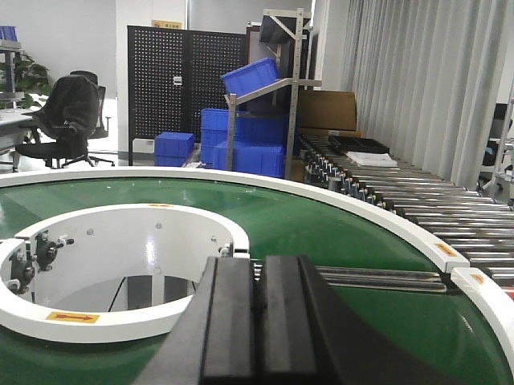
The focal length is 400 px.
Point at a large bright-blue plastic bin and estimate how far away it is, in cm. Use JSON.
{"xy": [259, 74], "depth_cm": 267.6}
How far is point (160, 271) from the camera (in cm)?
128.8
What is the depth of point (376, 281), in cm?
94.2
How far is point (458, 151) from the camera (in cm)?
230.9
